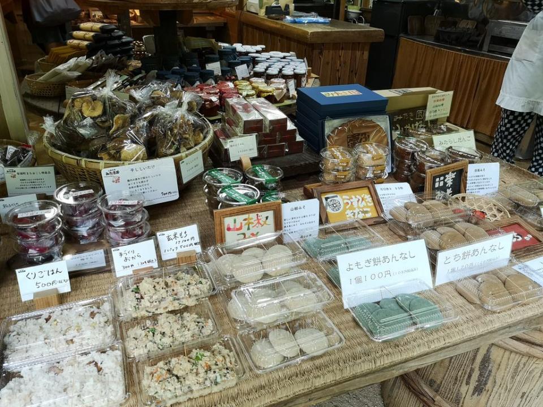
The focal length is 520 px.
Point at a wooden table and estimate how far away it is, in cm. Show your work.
Location: (316, 45)
Endpoints: (240, 26), (367, 57)
Size in the image = √((367 - 240)² + (57 - 26)²) = 131 px
Real size ≈ 84.0 cm
Depth = focal length · real size / size in the image = 520 · 84.0 / 131 = 333.4 cm
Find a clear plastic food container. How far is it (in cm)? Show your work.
Location: (400, 310)
Endpoints: (351, 312), (452, 307)
Size in the image = √((452 - 351)² + (312 - 307)²) = 101 px
Real size ≈ 21.1 cm
Depth = focal length · real size / size in the image = 520 · 21.1 / 101 = 108.6 cm
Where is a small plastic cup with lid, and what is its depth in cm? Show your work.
Location: (34, 219)
Endpoints: (7, 224), (60, 212)
Size in the image = √((60 - 7)² + (224 - 212)²) = 54 px
Real size ≈ 11.7 cm
Depth = focal length · real size / size in the image = 520 · 11.7 / 54 = 112.7 cm
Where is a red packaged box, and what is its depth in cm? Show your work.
Location: (270, 115)
Endpoints: (255, 99), (284, 130)
Size in the image = √((284 - 255)² + (130 - 99)²) = 42 px
Real size ≈ 12.0 cm
Depth = focal length · real size / size in the image = 520 · 12.0 / 42 = 148.6 cm
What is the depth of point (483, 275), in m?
1.18
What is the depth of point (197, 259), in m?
1.19
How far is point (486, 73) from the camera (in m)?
3.33
